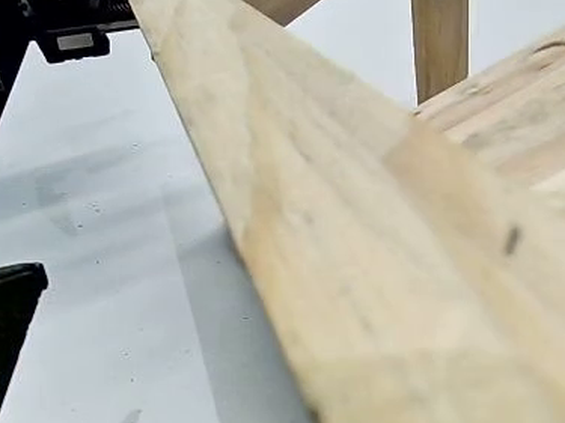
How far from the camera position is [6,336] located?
78 mm

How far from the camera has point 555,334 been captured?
61 mm

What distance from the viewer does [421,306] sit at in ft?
0.22

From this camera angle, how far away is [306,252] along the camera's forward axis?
0.08 metres

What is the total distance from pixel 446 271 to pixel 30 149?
0.43 metres

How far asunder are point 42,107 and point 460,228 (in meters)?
0.52

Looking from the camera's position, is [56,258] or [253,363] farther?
[56,258]

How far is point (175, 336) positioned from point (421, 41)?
204 millimetres

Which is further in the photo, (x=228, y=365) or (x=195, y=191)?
(x=195, y=191)

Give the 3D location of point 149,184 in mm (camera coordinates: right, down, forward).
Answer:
(-95, -19, 327)

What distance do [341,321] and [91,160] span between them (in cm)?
35.3

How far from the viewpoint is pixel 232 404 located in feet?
0.58

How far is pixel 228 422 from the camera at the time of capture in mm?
172

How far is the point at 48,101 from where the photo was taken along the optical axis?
50.4 centimetres

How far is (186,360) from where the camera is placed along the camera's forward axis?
0.20 meters

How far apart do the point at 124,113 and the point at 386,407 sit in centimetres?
43.4

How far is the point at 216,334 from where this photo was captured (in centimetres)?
20.8

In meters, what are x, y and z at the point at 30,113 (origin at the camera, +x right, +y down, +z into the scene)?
(-0.267, -0.103, 0.483)

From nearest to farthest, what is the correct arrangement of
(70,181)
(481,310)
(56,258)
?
(481,310) < (56,258) < (70,181)

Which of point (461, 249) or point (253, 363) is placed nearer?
point (461, 249)

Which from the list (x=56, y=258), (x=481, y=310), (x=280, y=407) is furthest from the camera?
(x=56, y=258)

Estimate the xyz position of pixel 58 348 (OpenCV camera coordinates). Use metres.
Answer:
(-0.111, 0.068, 0.216)
